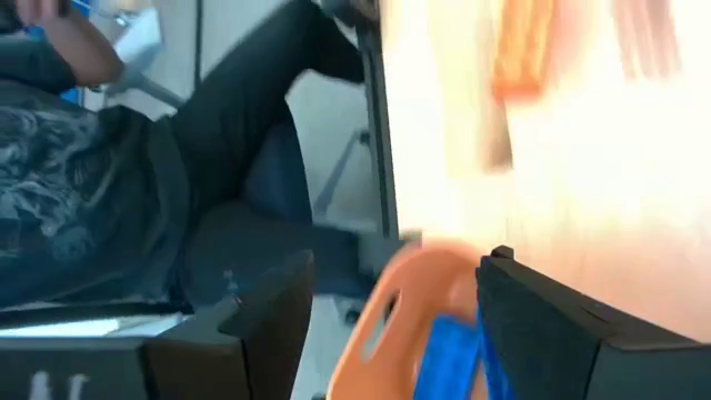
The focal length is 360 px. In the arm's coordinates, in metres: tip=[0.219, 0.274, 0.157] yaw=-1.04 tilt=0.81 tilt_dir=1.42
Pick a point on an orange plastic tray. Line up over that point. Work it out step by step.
Orange plastic tray: at (428, 279)
Spot straight below the gripper: (529, 252)
Offset right in the image ≈ -0.055 m
Offset up in the image ≈ -0.019 m
Image right, in the arm's axes = (cos(yaw), sin(yaw)) = (cos(-1.04), sin(-1.04)) = (0.506, -0.862)
Image up, in the arm's axes = (-sin(yaw), cos(yaw)) = (0.862, 0.506)
Move = offset right * image right + offset up * image up = -0.055 * (0.506, -0.862) + (-0.019) * (0.862, 0.506) = (-0.044, 0.038) m
Target = tip + move = (0.219, 0.274) + (-0.044, 0.038) = (0.175, 0.312) m
Length of the move = sqrt((-0.044)^2 + 0.038^2) = 0.058 m
Lined up already (within 0.02 m)? 0.058 >= 0.02, so no
